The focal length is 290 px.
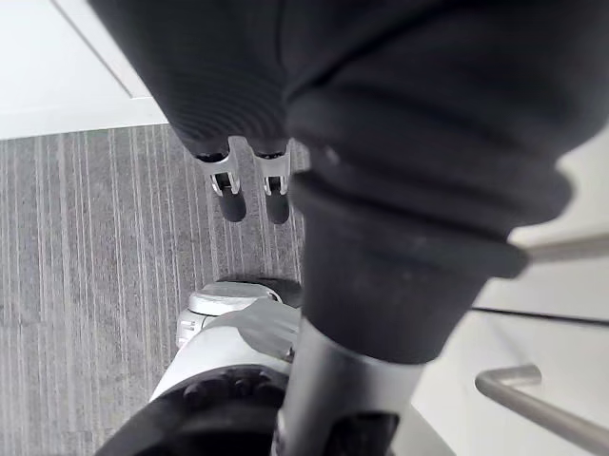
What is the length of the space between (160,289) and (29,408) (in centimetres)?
32.8

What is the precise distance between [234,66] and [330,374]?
0.076 meters

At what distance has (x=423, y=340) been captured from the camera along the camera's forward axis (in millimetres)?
69

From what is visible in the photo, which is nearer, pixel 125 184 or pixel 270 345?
pixel 270 345

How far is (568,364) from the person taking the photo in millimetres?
143

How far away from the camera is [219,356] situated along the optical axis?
13.8 cm

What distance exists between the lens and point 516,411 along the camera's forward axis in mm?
151

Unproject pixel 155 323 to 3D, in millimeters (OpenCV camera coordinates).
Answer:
(-304, 168, 554)

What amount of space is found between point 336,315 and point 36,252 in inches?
28.78

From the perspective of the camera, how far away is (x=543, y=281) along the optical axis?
15.5 cm

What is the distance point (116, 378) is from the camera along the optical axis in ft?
1.784

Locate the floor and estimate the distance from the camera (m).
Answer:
(86, 247), 0.561 m

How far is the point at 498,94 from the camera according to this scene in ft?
0.175

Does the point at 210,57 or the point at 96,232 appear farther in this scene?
the point at 96,232

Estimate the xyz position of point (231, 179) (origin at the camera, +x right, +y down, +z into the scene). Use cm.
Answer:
(-4.5, -3.1, 15.9)

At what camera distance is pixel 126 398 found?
1.777 ft

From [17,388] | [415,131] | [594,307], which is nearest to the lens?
[415,131]

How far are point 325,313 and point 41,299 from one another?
0.720 metres
